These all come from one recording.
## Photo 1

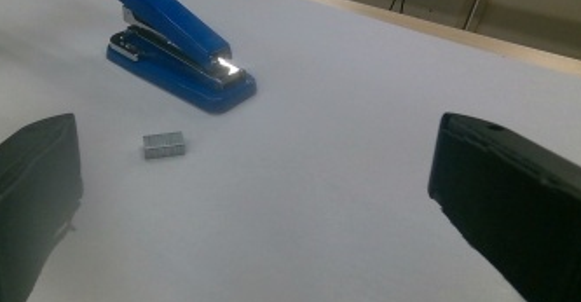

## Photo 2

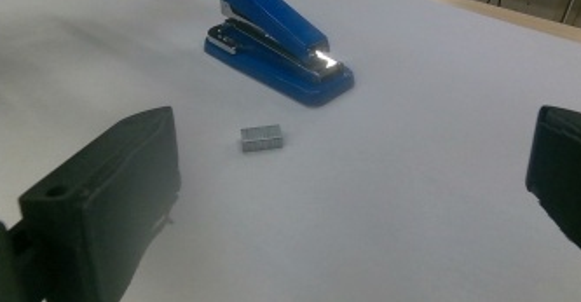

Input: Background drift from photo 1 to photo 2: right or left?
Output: Right.
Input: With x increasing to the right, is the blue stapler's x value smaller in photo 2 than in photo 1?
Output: No.
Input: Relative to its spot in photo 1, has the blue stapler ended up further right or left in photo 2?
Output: Right.
